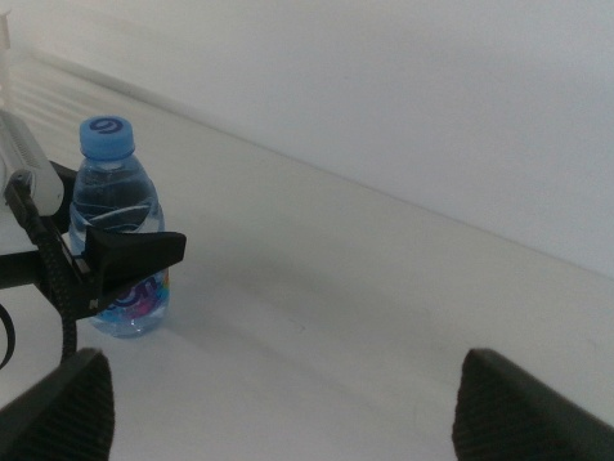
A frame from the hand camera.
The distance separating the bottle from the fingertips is 26.6 centimetres.
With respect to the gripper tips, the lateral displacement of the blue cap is 9.6 centimetres to the left.
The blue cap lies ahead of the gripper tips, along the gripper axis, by 24.1 centimetres.
